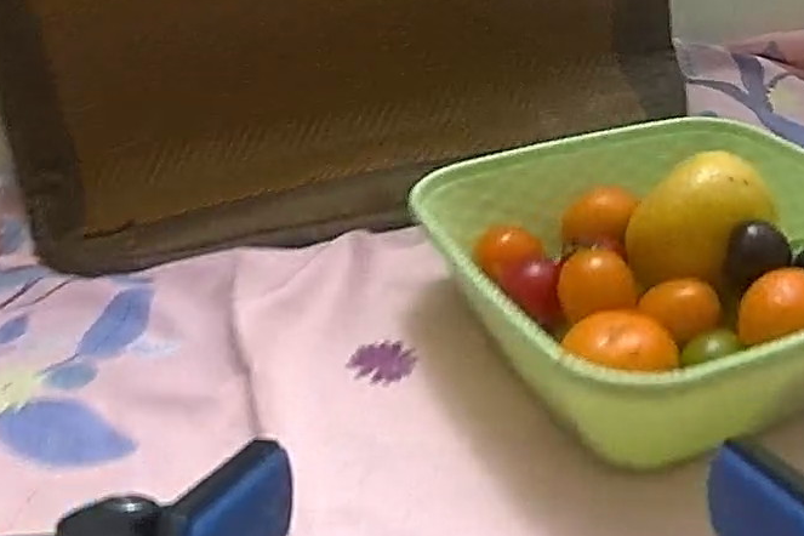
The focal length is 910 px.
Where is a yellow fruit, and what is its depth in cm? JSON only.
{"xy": [683, 224], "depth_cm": 33.2}
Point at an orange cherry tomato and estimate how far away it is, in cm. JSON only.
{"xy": [596, 279], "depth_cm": 32.7}
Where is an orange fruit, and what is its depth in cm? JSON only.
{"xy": [791, 301], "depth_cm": 28.7}
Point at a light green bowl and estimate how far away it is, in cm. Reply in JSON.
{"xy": [643, 421], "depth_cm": 26.4}
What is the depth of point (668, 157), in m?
0.42
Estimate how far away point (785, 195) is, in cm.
39.3
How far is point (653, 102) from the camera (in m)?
0.52
